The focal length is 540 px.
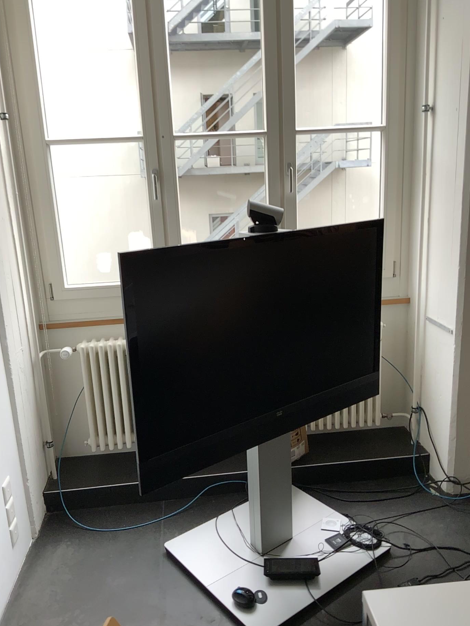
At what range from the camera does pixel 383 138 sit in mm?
2893

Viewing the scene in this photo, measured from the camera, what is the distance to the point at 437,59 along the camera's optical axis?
2421mm

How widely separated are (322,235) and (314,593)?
55.2 inches

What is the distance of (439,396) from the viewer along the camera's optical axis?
2.69 meters

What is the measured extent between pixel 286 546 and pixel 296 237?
1.33m

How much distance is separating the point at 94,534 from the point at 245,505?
2.38 ft

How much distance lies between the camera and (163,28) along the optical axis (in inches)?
102

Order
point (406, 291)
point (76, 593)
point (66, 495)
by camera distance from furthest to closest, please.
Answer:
point (406, 291) → point (66, 495) → point (76, 593)

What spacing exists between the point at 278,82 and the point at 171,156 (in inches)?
25.6

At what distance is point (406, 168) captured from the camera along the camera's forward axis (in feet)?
9.42

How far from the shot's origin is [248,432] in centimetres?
214

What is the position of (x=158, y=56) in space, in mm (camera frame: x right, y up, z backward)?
(-367, 1234, -2602)

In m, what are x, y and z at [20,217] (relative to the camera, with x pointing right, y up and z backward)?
(-1.00, 0.45, -2.54)

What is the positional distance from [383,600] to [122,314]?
42.4 inches

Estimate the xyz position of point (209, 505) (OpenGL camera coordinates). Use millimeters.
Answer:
(-125, -956, -2703)

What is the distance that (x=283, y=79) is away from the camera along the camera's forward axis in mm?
2707

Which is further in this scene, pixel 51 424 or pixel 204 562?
pixel 51 424

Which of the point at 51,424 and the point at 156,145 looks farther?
the point at 51,424

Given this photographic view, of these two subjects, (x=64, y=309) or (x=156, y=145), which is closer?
(x=156, y=145)

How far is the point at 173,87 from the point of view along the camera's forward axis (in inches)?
106

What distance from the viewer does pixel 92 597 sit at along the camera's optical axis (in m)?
2.17

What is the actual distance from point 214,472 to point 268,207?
4.91 ft

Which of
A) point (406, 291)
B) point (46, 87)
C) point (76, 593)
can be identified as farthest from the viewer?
point (406, 291)
